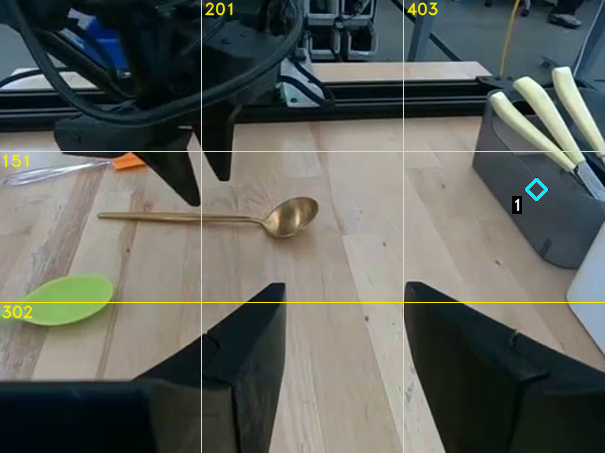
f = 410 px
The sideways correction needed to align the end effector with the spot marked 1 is nineteen centimetres right.
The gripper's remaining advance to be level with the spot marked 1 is twenty-six centimetres.
